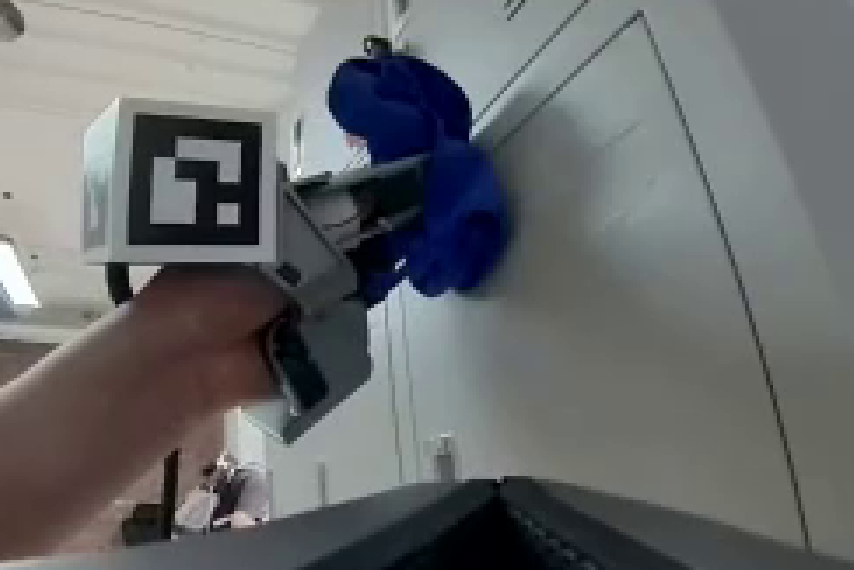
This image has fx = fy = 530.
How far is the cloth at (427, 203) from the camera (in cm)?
30.0
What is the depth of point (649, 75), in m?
0.208
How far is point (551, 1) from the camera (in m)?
0.271
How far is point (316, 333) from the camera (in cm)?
23.8
